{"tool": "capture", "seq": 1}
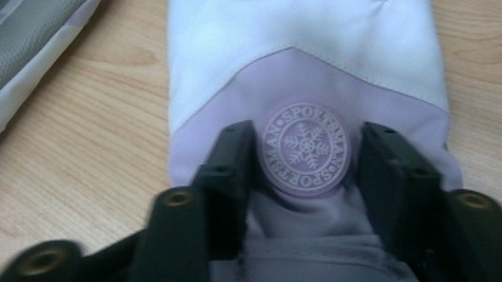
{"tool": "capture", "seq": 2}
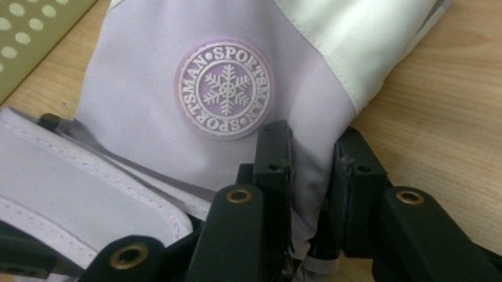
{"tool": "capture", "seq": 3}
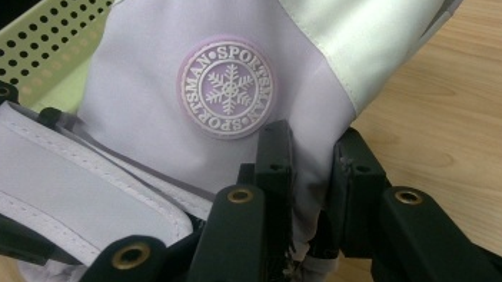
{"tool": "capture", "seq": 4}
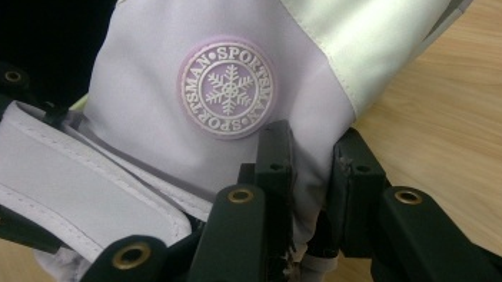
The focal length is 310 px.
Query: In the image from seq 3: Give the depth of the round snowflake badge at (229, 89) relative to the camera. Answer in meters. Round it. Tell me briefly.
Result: 0.09 m from the camera.
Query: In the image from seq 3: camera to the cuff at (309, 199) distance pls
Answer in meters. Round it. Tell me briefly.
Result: It's 0.09 m away.
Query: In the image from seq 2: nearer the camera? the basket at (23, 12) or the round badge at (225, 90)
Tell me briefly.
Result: That would be the round badge.
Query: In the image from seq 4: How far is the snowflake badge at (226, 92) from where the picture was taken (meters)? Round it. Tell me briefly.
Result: I'd estimate 0.09 m.
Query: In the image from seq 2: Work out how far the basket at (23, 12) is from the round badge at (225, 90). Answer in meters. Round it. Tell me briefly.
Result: Looks like 0.25 m.
